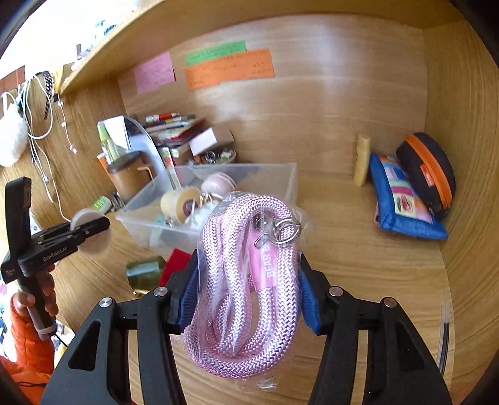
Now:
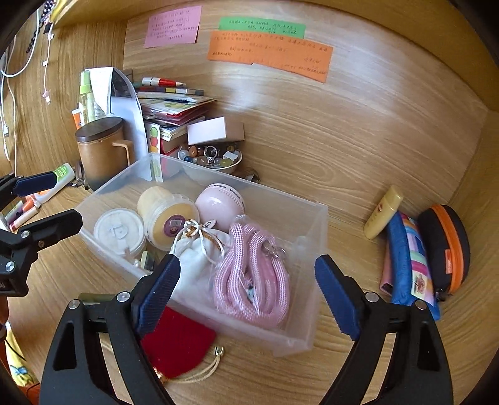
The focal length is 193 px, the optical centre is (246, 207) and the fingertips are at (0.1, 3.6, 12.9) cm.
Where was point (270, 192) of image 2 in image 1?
[251, 167]
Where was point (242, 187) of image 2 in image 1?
[232, 170]
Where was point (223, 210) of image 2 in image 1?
[220, 189]
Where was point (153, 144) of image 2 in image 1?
[167, 162]
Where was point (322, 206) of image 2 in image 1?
[293, 164]
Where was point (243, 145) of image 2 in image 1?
[235, 145]
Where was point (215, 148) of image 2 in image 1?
[213, 152]
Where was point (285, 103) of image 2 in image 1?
[253, 103]
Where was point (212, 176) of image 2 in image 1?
[211, 170]
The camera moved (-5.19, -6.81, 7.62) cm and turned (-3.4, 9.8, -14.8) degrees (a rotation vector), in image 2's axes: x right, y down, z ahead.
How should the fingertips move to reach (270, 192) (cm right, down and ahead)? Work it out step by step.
Match in image 1: (251, 167)
Lens distortion: small
With the camera's turn undone = (251, 167) rotated by (3.4, -9.8, 14.8) degrees = (230, 153)
Shift in x = 230 - 270 = -40 px
Pixels from centre = 230 - 246 = -16 px
Depth = (focal length × move right - pixels from centre × move ahead) / shift = (193 × (-5.19) - (-16) × 7.62) / (-40) = (-1001.67 - (-121.92)) / (-40) = -879.75 / (-40) = 22.0 cm
Right of the camera = (x - centre x) × depth / focal length = (270 - 246) × 22.0 / 193 = 2.7 cm
Down from the camera = (y - centre y) × depth / focal length = (192 - 207) × 22.0 / 193 = -1.7 cm
From the fingertips = (right, down, depth) - fingertips = (2.7, -1.7, 22.0) - (0.1, 3.6, 12.9) = (2.6, -5.3, 9.1) cm
Would closing now pinch that exact spot? no
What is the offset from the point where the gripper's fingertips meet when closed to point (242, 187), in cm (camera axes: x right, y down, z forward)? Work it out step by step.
Match in image 1: (232, 170)
Lens distortion: small
With the camera's turn undone = (232, 170) rotated by (3.4, -9.8, 14.8) degrees = (210, 150)
Shift in y = 150 - 187 = -37 px
Pixels from centre = 150 - 207 = -57 px
Depth = (focal length × move down - pixels from centre × move ahead) / shift = (193 × (-6.81) - (-57) × 7.62) / (-37) = (-1314.33 - (-434.34)) / (-37) = -879.99 / (-37) = 23.8 cm
Right of the camera = (x - centre x) × depth / focal length = (242 - 246) × 23.8 / 193 = -0.5 cm
Down from the camera = (y - centre y) × depth / focal length = (187 - 207) × 23.8 / 193 = -2.5 cm
From the fingertips = (right, down, depth) - fingertips = (-0.5, -2.5, 23.8) - (0.1, 3.6, 12.9) = (-0.6, -6.1, 10.9) cm
Would closing now pinch that exact spot? no
